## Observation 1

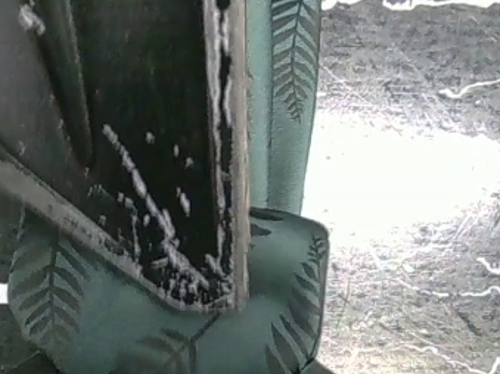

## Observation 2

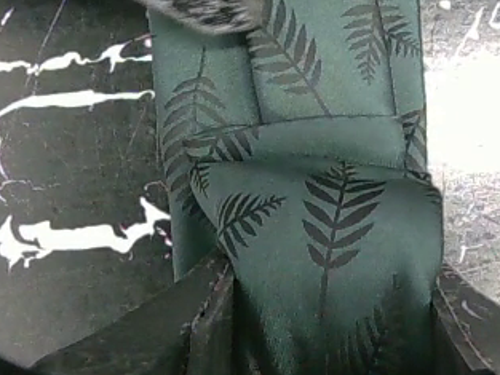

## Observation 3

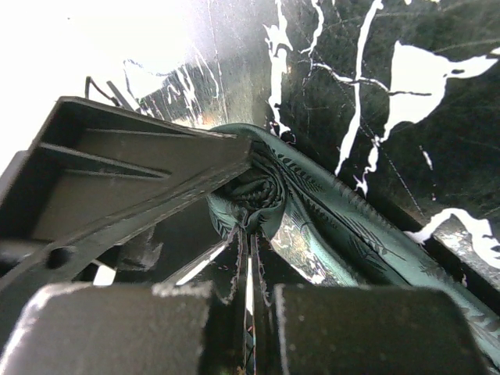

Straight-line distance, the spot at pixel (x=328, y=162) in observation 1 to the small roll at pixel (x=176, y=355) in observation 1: 0.08 meters.
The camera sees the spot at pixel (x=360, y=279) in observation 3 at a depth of 0.12 meters.
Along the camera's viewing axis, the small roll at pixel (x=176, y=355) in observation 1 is 0.10 meters out.
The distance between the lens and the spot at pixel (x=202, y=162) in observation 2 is 0.15 meters.
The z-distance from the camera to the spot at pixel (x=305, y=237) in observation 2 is 0.12 meters.
